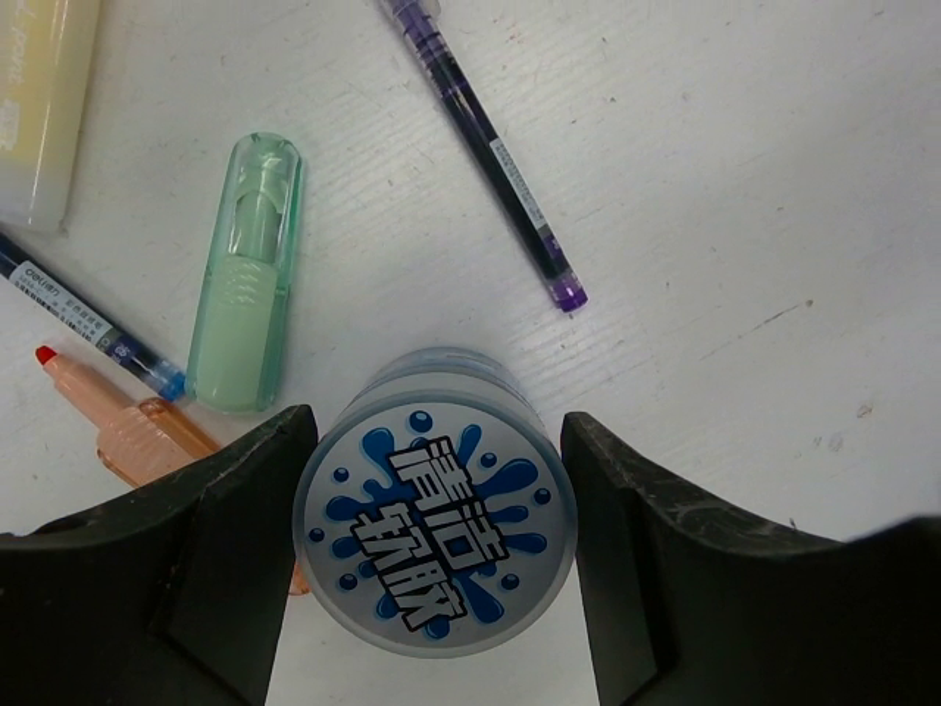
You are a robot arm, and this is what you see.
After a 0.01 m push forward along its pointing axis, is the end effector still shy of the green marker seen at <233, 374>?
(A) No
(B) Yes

B

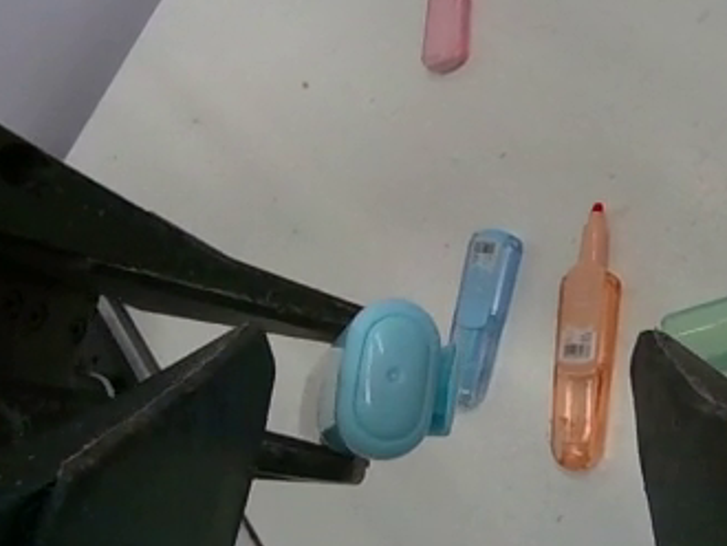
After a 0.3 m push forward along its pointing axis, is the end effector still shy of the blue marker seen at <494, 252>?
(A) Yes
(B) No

B

